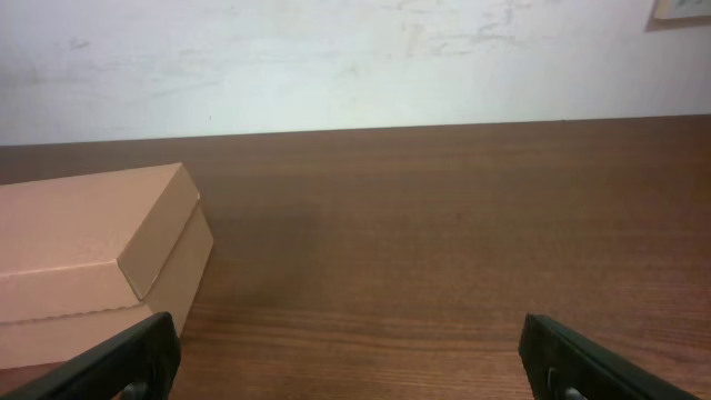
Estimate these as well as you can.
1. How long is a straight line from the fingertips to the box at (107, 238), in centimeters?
Estimated at 23.0 centimetres.
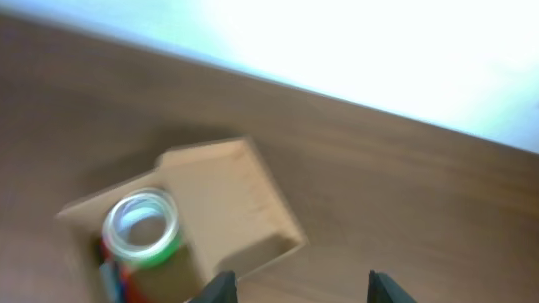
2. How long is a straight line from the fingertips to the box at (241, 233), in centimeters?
Estimated at 40.7 centimetres.
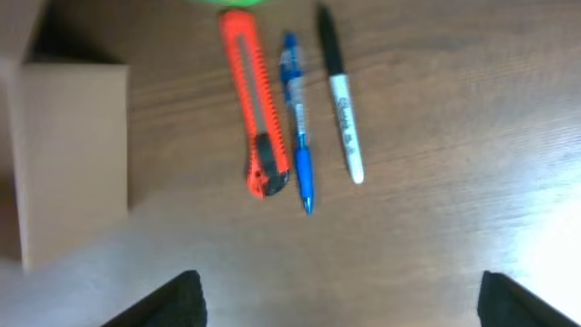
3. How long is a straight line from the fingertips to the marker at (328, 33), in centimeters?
Estimated at 23.0 centimetres.
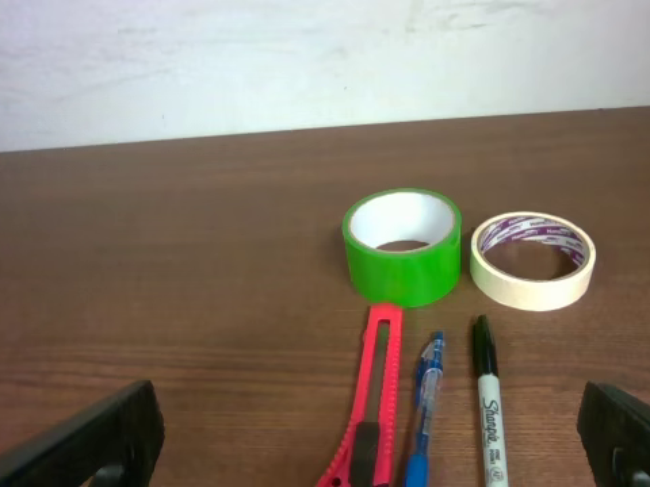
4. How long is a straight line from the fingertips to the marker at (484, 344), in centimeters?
Estimated at 20.6 centimetres.
